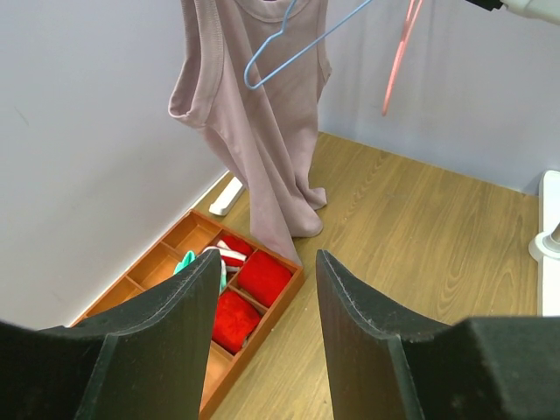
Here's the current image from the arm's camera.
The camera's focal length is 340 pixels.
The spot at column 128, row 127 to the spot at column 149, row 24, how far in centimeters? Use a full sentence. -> The actual distance between the spot at column 128, row 127 and the spot at column 149, row 24 is close to 16.1 centimeters.
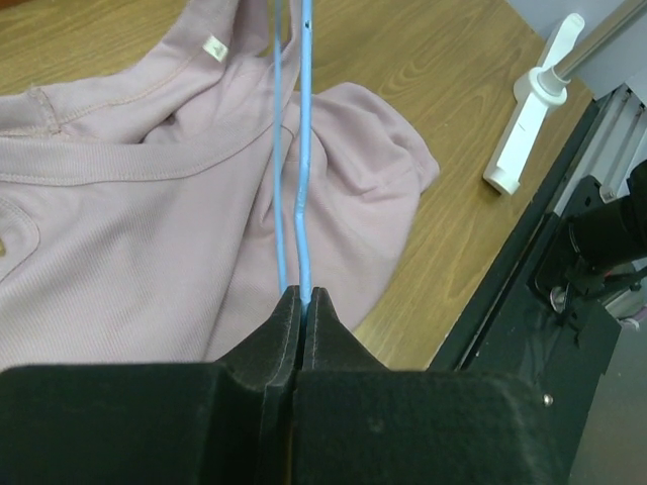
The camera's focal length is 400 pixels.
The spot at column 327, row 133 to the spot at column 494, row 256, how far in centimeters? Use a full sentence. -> The actual distance between the spot at column 327, row 133 and the spot at column 494, row 256 is close to 19.8 centimeters.
